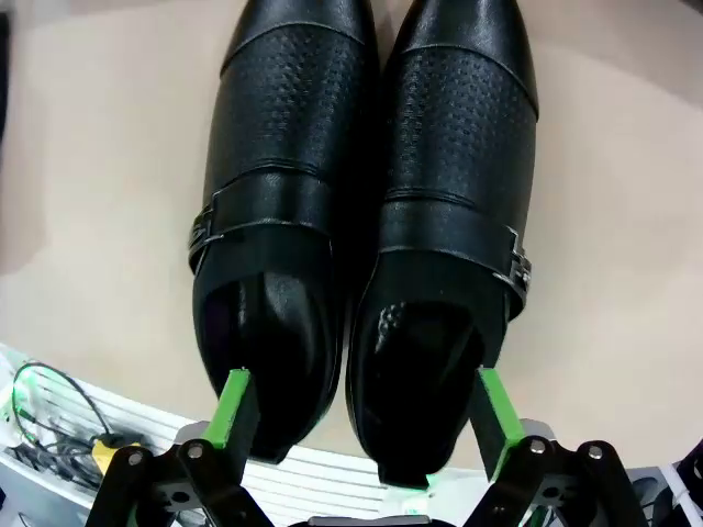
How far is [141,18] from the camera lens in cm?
19.4

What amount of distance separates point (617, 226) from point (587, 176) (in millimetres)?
41

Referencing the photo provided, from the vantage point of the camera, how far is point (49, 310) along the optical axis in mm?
277

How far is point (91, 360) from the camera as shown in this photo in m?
0.290

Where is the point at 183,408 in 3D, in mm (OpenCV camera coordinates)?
(-138, 112, 294)

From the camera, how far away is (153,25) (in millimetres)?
196

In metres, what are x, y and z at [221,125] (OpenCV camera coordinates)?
(-0.061, -0.068, 0.171)

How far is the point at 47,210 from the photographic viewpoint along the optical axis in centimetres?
24.5

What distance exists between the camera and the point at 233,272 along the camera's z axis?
14.8cm

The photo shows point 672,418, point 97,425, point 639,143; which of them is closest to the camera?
point 639,143

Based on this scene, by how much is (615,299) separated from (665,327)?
6.2 cm

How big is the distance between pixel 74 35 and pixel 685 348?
525 mm

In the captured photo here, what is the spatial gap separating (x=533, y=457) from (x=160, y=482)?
9.6 centimetres

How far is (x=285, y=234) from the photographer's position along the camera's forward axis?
14.6 cm

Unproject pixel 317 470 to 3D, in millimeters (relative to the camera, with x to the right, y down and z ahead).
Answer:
(-46, 266, 487)

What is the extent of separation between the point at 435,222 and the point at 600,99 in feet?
0.498

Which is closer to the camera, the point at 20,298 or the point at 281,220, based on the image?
the point at 281,220

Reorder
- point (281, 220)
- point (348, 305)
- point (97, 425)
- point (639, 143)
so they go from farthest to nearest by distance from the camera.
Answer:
point (97, 425), point (639, 143), point (348, 305), point (281, 220)

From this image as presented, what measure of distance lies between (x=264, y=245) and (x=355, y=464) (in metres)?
0.423

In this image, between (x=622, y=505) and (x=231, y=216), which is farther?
(x=231, y=216)

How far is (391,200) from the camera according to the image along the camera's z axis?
0.493 feet

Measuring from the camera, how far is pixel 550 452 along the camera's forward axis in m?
0.090

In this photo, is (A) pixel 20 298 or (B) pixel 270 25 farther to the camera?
(A) pixel 20 298
